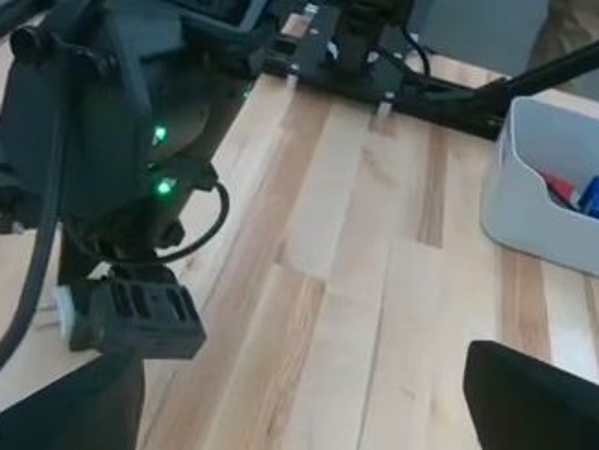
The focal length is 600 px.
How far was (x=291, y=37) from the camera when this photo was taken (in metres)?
0.76

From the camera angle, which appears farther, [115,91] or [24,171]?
[24,171]

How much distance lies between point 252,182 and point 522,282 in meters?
0.25

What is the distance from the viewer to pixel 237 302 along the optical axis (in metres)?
0.44

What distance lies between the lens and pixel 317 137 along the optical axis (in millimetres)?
640

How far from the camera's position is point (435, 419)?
0.40 meters

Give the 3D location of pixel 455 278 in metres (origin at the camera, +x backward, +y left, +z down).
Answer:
(-0.516, -0.131, 0.046)

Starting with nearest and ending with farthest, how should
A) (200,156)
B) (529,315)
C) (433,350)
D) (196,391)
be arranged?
(200,156) < (196,391) < (433,350) < (529,315)

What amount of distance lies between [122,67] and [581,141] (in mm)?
531

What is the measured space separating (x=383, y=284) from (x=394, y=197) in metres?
0.12

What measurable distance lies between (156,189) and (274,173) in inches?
10.91

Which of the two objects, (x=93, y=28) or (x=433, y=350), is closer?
(x=93, y=28)

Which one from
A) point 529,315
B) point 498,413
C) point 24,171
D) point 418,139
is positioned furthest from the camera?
point 418,139

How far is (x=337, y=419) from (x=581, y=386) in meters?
0.31

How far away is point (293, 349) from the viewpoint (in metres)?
0.42

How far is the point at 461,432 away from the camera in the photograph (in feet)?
1.30

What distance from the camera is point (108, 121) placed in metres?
0.22

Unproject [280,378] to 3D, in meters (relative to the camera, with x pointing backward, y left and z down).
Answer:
(-0.396, 0.013, 0.103)

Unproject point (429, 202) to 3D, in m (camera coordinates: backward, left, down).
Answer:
(-0.593, -0.125, -0.021)

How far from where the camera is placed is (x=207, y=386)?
37.9cm

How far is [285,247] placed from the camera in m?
0.50

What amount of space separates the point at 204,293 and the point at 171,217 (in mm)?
124
